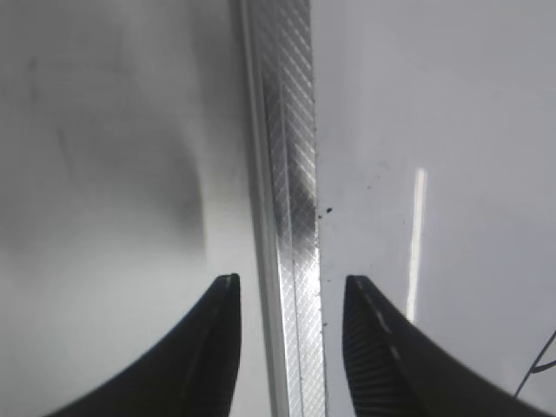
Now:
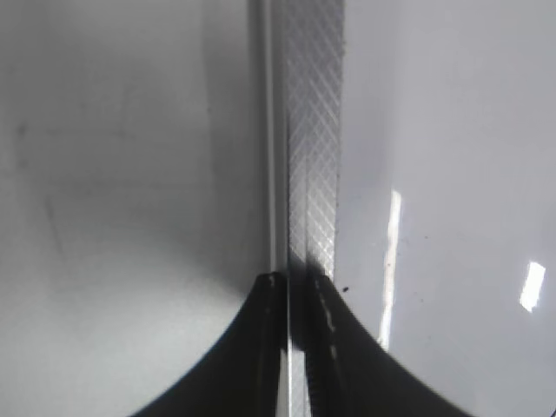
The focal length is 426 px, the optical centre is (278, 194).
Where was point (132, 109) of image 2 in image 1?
[126, 46]
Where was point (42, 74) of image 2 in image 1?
[47, 15]
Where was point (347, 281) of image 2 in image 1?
[331, 203]
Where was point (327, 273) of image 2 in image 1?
[310, 194]
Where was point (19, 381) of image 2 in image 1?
[45, 291]
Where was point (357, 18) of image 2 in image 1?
out of view
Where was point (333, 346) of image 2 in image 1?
on the gripper
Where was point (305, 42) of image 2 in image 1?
out of view
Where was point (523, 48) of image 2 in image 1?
out of view
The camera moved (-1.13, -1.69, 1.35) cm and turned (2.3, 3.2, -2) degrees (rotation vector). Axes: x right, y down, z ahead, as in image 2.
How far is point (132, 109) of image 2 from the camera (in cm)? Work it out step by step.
Match in image 1: (126, 46)
Lens distortion: small
Corrected for the turn = (126, 46) rotated by (-2.3, -3.2, 2) degrees = (106, 56)
Shift in y = 56 − 109 = -53 px
Pixels from centre = 56 − 194 = -138 px
Depth = (focal length × move down − pixels from centre × move ahead) / shift = (426 × (-1.69) − (-138) × 1.35) / (-53) = (-719.94 − (-186.3)) / (-53) = -533.64 / (-53) = 10.1 cm
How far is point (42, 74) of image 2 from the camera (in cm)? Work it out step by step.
Match in image 1: (47, 15)
Lens distortion: small
Corrected for the turn = (47, 15) rotated by (-2.3, -3.2, 2) degrees = (26, 21)
Shift in y = 21 − 74 = -53 px
Pixels from centre = 21 − 194 = -173 px
Depth = (focal length × move down − pixels from centre × move ahead) / shift = (426 × (-1.69) − (-173) × 1.35) / (-53) = (-719.94 − (-233.55)) / (-53) = -486.39 / (-53) = 9.2 cm
